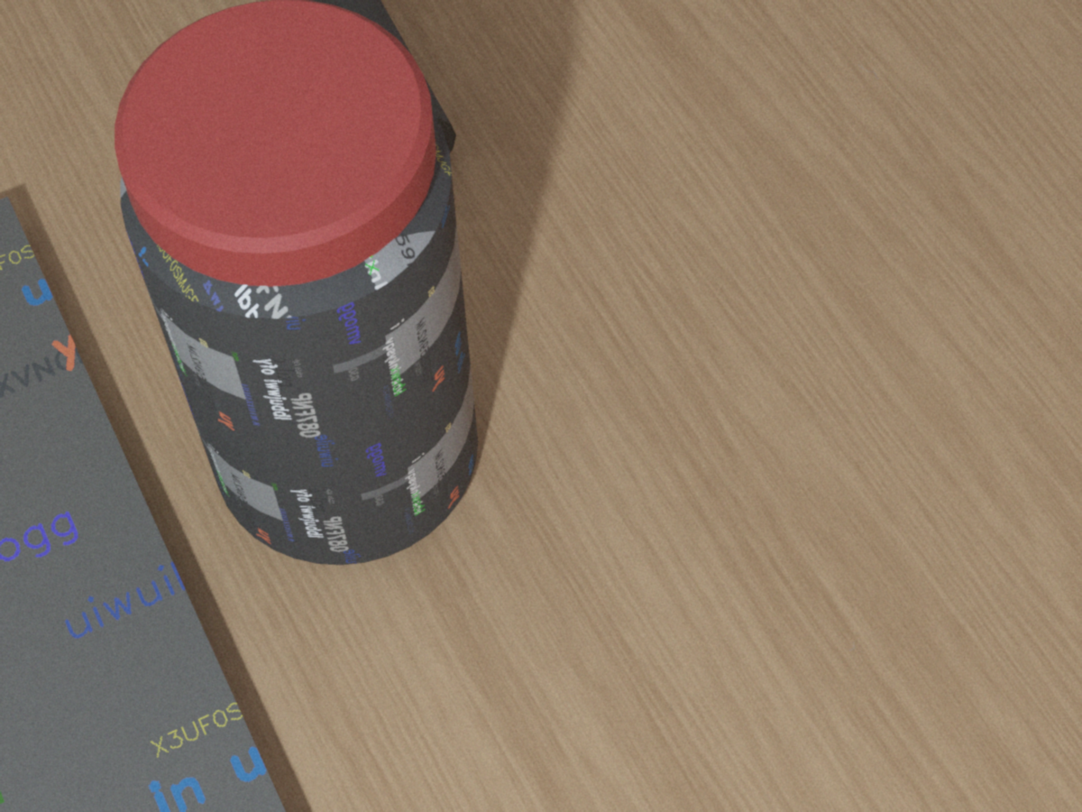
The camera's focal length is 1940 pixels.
Q: Guess how far the jar seen at <305, 272> is from the lens.
A: The jar seen at <305, 272> sits about 360 millimetres away.
Q: How far is the spot at pixel <54, 425> from me, looking through this camera?
A: Somewhere near 475 millimetres.
Q: Ranking the spot at pixel <342, 392> and the spot at pixel <576, 417> by distance from the camera, which comes out farther?
A: The spot at pixel <576, 417> lies farther out.
Q: What is the depth value of the spot at pixel <496, 449>?
A: Depth: 485 millimetres.
Q: Tell me how far into the scene the spot at pixel <158, 188> sits, measured from the camera.
A: Looks like 358 millimetres.
Q: Quick one: depth of the spot at pixel <211, 521>?
A: 477 millimetres, roughly.
Q: Checking: how far is the spot at pixel <359, 774> from my camera right now?
A: That's 444 millimetres.
